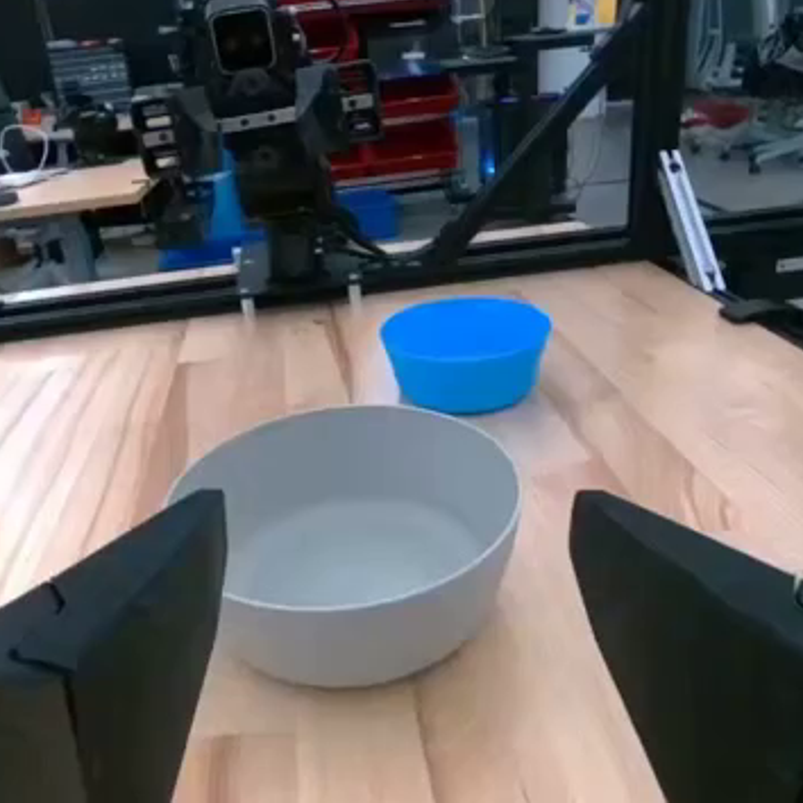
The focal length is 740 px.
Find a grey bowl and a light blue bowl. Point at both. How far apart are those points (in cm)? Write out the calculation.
Grey bowl: at (373, 495), depth ≈ 39.5 cm
Light blue bowl: at (445, 339), depth ≈ 58.4 cm
Gap across the image ≈ 12.0 cm
Depth gap = 58.4 - 39.5 = 18.9 cm
Straight-line distance = √(gap across the image² + depth gap²) = √(12.0² + 18.9²) = 22.4 cm
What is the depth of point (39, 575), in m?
0.389
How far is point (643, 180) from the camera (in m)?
0.760
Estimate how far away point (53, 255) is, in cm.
315.6
